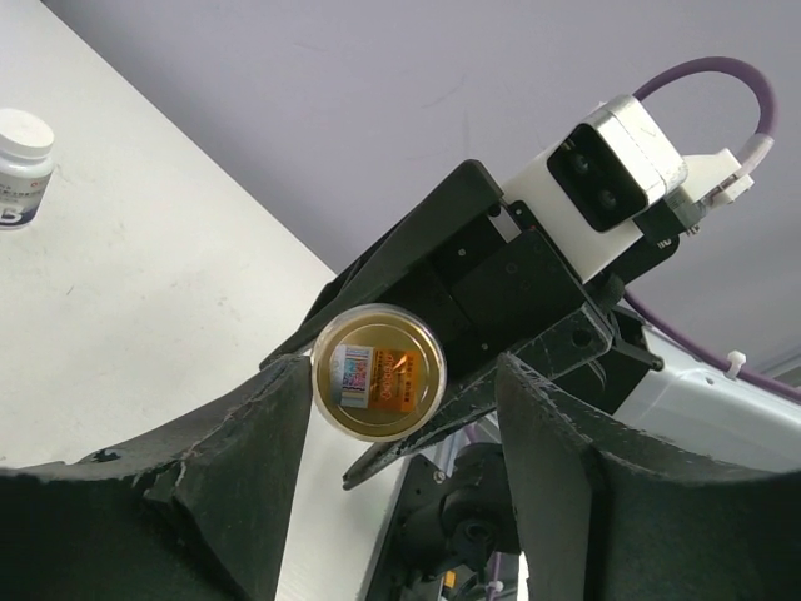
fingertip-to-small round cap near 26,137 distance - 0.366m.
